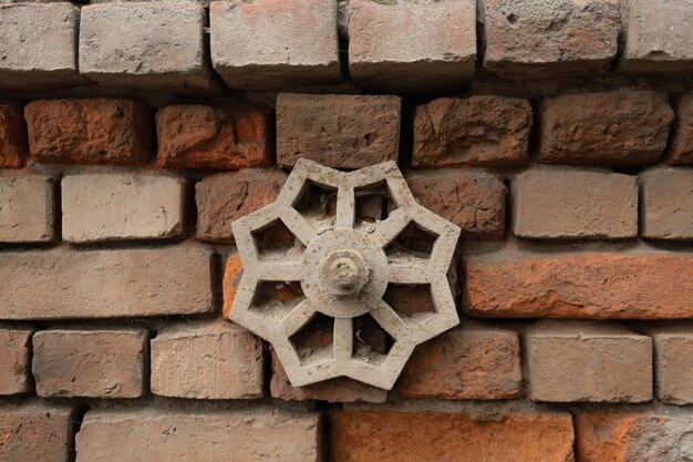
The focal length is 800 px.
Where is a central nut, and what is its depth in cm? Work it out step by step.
Pixel: (345, 273)
Opposite edges: (345, 250), (345, 296)
Apparent span = 296 - 250 = 46 px
Actual span ≈ 4.3 cm
Depth = focal length · actual span / apparent span = 800 · 4.3 / 46 = 74.8 cm
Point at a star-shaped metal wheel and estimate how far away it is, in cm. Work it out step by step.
Pixel: (341, 273)
Opposite edges: (235, 299), (456, 242)
Apparent span = √((456 - 235)² + (299 - 242)²) = 228 px
Actual span ≈ 22.4 cm
Depth = focal length · actual span / apparent span = 800 · 22.4 / 228 = 78.6 cm
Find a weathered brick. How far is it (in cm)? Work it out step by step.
Pixel: (604, 127)
Opposite edges: (540, 133), (671, 122)
Apparent span = √((671 - 540)² + (133 - 122)²) = 131 px
Actual span ≈ 12.9 cm
Depth = focal length · actual span / apparent span = 800 · 12.9 / 131 = 78.8 cm
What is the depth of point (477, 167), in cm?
81.4
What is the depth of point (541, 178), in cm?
79.8
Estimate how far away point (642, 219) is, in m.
0.797
